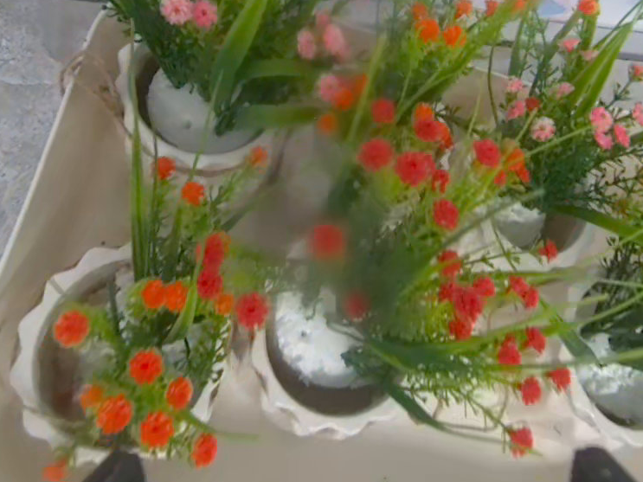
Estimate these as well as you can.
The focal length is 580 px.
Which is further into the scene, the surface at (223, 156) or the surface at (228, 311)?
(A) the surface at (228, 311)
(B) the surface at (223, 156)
B
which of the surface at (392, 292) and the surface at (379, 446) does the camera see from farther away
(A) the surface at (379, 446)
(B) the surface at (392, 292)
A
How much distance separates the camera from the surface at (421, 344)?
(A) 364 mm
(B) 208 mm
B
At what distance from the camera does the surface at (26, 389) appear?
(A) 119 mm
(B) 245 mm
B
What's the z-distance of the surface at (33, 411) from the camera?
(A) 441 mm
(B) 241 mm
B
